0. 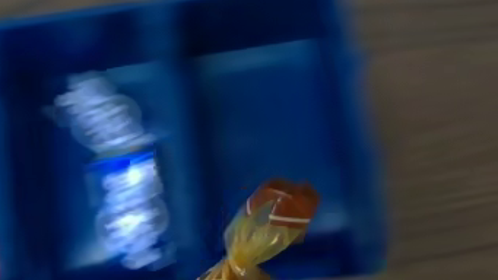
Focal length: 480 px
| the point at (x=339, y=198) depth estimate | 31.6 centimetres. |
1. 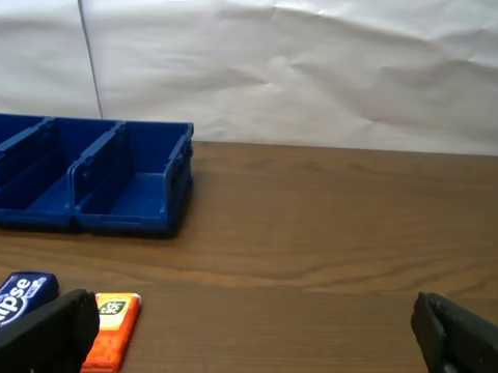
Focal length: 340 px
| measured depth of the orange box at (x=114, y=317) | 27.2 centimetres. |
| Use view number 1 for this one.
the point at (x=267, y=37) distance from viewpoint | 52.7 centimetres. |
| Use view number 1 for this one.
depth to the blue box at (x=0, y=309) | 26.6 centimetres. |
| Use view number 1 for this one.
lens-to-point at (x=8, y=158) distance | 39.0 centimetres. |
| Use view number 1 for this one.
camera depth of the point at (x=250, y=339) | 27.6 centimetres. |
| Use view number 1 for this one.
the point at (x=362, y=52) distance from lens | 53.0 centimetres. |
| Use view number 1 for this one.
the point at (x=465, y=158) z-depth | 59.8 centimetres. |
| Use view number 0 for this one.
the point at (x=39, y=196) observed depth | 29.5 centimetres. |
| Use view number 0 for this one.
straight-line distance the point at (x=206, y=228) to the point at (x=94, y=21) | 13.0 centimetres. |
